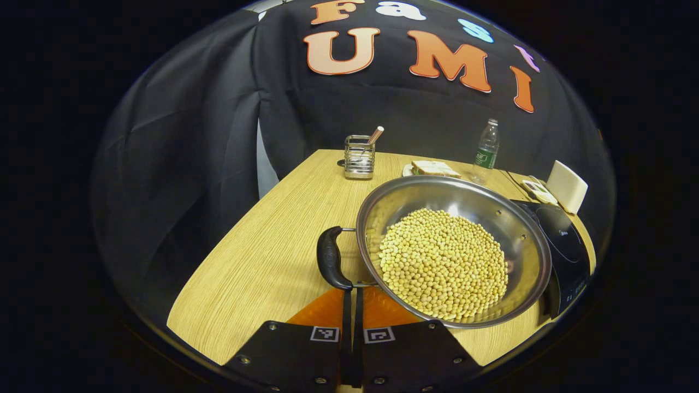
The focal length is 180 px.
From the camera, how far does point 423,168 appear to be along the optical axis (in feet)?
1.374

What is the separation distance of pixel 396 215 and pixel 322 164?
337 millimetres

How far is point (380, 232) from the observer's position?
0.250 meters

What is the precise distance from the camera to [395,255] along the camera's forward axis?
0.225m

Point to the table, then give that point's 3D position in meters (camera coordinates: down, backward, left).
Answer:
[262, 262], at (0.105, -0.219, 0.129)

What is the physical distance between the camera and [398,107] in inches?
22.46

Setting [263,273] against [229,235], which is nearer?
[263,273]

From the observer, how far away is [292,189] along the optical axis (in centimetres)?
39.4

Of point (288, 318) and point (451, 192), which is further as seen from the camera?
point (451, 192)

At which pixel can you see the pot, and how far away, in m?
(453,251), 0.222 m

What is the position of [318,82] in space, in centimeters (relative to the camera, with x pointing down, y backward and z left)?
(-53.9, -55.1, 12.7)

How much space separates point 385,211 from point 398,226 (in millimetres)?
40

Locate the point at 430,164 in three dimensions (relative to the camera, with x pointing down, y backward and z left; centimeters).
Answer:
(-11.5, -45.1, -22.9)

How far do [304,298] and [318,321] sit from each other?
0.117m

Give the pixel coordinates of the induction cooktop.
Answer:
(565, 245)

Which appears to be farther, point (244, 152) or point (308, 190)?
point (244, 152)

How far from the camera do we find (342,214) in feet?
1.053

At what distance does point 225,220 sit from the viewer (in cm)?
59.7

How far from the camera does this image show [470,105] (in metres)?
0.475

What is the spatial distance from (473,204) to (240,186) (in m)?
0.796
